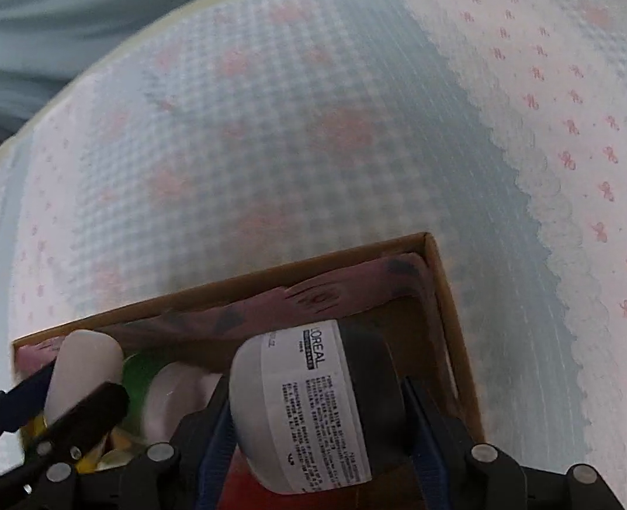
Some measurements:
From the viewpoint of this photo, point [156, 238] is 306 mm away.
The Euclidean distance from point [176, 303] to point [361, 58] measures 268 mm.
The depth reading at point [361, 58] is 298 mm.
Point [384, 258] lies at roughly 156 mm from the camera.
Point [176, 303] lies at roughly 173 mm from the camera.
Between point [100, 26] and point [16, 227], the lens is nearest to point [16, 227].
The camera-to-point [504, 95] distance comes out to 251 mm.
